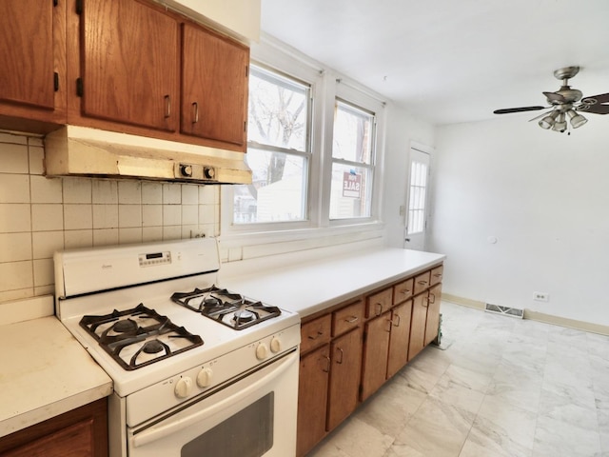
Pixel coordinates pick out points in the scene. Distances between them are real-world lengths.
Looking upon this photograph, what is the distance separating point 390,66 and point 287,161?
109 cm

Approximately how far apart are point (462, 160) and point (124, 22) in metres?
4.20

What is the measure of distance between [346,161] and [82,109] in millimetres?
2201

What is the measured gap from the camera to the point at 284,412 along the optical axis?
4.49 feet

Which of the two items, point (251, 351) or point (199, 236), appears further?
point (199, 236)

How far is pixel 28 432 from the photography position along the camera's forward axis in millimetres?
783

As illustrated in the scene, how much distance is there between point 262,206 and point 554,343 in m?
3.25

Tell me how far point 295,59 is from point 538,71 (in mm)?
1876

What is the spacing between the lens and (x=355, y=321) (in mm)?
1875

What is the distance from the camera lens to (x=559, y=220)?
369cm

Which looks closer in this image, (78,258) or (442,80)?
(78,258)

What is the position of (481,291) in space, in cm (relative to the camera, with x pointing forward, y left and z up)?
(425, -230, -82)

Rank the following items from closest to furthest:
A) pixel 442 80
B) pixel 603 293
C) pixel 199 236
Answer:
pixel 199 236 < pixel 442 80 < pixel 603 293

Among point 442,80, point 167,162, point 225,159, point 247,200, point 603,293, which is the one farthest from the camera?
point 603,293

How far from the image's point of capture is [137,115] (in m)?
1.19

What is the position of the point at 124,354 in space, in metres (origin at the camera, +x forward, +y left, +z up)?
(1.02, 0.56, -0.39)

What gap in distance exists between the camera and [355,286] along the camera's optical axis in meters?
1.88

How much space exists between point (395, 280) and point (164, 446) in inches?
64.8

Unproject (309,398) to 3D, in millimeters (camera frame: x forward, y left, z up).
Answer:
(1628, -26, -845)

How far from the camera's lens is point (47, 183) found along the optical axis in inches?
49.3

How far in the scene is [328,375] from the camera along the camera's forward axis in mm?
1733

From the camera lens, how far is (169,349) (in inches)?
40.5

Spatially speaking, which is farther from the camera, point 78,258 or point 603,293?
point 603,293
